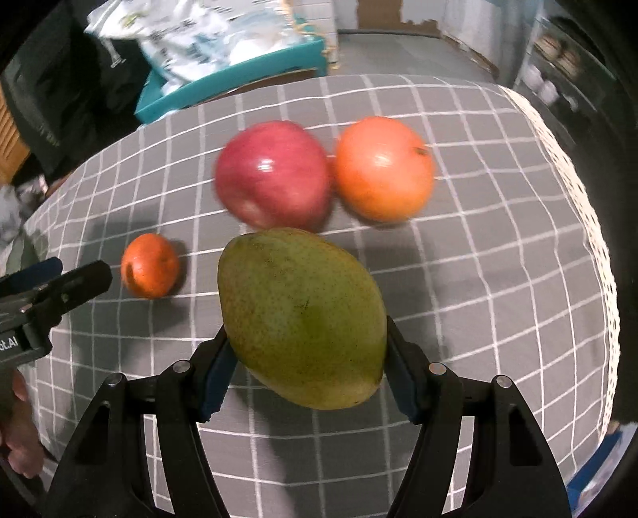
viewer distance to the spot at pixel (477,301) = 13.0 centimeters
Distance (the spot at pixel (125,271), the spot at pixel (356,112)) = 22.0 centimeters
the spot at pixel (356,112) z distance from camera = 18.3 centimeters
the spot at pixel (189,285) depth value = 16.6 centimeters
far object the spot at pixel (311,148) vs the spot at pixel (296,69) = The spot at pixel (296,69)
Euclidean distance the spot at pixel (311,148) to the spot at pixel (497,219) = 14.3 centimeters
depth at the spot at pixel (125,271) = 13.3 centimeters
